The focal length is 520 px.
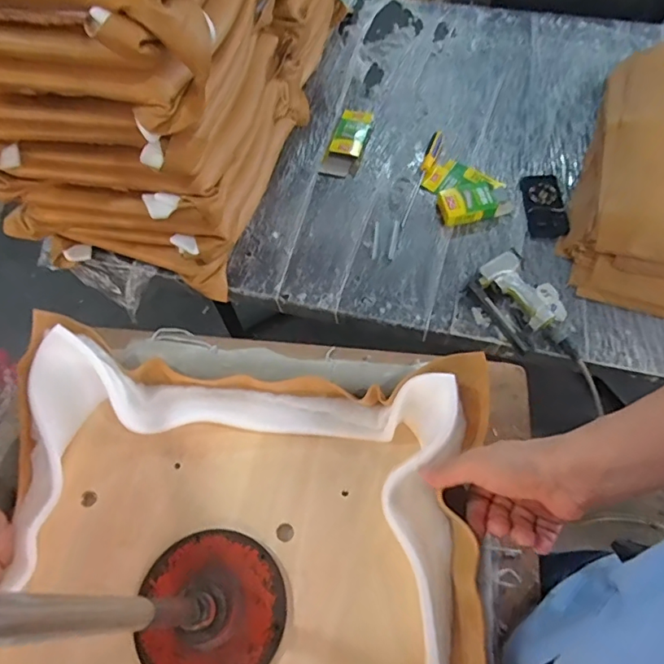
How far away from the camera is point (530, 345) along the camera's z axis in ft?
3.24

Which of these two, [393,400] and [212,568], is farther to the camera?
[393,400]

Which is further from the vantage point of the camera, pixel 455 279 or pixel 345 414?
pixel 455 279

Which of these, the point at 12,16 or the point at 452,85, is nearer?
the point at 12,16

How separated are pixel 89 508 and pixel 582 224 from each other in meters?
1.00

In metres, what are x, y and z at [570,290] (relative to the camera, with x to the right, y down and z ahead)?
(0.476, -0.082, 1.036)

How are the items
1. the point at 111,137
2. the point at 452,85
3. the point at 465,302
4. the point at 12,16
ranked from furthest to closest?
the point at 452,85 > the point at 465,302 > the point at 111,137 > the point at 12,16

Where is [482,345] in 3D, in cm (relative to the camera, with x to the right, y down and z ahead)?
(29.9, 2.7, 102.5)

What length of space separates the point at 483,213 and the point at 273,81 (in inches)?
21.41

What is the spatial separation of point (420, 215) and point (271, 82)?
0.44 m

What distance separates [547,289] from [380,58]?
78.0 centimetres

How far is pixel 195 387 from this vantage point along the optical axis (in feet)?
1.96

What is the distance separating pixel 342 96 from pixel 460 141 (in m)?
0.33

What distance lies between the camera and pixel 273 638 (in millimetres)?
497

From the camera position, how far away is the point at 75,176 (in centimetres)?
92.1

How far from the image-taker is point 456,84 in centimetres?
132.7

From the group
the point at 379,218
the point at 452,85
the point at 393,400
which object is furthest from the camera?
the point at 452,85

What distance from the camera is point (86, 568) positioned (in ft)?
1.70

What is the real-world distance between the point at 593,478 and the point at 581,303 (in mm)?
697

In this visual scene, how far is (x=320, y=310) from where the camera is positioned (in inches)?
41.72

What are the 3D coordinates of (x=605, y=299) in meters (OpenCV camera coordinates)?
(0.554, -0.065, 1.047)

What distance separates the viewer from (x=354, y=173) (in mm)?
1197

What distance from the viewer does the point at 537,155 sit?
118.8 cm
